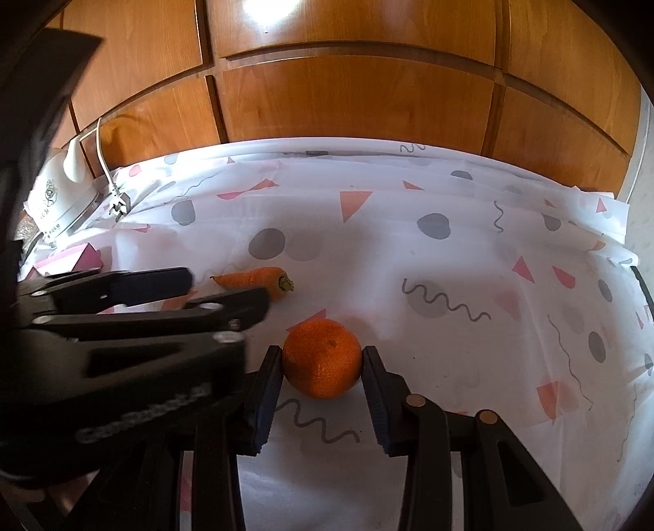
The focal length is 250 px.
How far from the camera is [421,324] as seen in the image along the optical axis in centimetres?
14.6

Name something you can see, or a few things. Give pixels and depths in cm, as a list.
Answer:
- orange (322, 358): 10.4 cm

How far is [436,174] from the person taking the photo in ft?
0.836

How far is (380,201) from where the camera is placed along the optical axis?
190 millimetres

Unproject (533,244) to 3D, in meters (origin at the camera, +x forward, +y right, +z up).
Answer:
(0.175, 0.204, 0.040)

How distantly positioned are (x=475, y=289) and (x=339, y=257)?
0.345 feet

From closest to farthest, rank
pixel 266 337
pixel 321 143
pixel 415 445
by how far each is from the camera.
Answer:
pixel 415 445 → pixel 266 337 → pixel 321 143

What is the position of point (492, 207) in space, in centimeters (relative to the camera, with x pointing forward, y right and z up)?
(17.6, 15.0, 6.8)

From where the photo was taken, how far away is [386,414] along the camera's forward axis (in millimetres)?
73

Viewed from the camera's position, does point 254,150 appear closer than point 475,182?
No

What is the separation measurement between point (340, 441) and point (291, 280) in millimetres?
100

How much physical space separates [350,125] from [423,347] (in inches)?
11.30

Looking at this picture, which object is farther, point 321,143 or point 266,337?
point 321,143

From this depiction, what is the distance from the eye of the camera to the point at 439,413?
68 millimetres

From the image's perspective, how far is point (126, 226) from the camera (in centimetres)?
22.1

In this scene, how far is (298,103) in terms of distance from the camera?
26.6 centimetres

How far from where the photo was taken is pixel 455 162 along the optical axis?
26.5cm

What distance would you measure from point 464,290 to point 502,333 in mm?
42
